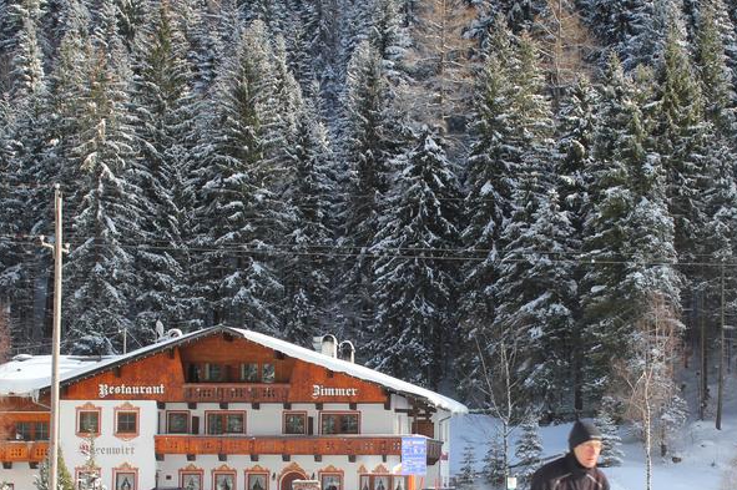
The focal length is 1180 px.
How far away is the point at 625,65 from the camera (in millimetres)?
77776

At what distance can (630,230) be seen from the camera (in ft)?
175

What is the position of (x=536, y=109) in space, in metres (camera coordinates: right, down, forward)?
(8.79, -7.08, 61.45)

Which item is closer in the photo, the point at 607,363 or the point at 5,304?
the point at 607,363

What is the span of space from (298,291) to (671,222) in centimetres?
2036

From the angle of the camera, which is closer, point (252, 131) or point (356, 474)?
point (356, 474)

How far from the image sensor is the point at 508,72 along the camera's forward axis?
6304 centimetres

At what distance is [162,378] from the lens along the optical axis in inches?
1917

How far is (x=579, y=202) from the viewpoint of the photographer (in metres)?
57.3

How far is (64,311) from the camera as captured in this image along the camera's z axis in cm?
6040

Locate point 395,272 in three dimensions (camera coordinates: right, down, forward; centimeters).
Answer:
(134, 134, 5715)

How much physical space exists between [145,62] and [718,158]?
3506 cm

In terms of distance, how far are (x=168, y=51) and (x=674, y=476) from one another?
42.4 meters

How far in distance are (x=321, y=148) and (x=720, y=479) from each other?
31123 millimetres

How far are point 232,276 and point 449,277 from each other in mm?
10962

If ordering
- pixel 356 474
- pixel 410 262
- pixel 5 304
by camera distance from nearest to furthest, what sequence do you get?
pixel 356 474 < pixel 410 262 < pixel 5 304

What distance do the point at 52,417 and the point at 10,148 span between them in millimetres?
48902

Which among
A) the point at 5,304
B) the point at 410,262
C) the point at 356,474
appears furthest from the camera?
the point at 5,304

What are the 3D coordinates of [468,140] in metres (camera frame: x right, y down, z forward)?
(5.60, -5.87, 66.14)

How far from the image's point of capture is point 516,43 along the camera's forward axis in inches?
2809

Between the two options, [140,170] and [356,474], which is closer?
[356,474]

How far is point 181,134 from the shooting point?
2769 inches

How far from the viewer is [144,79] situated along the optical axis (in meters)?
73.1
